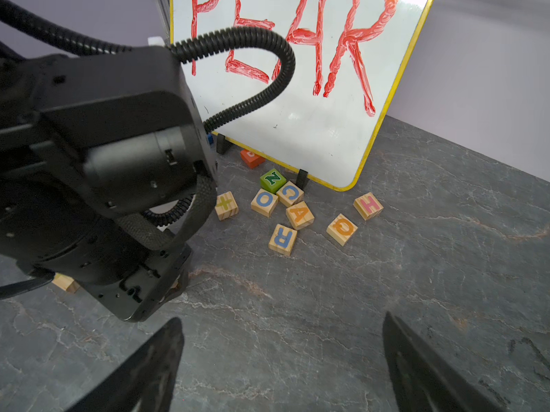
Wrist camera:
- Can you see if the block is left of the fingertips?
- no
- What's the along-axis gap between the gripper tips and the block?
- 8.7 in
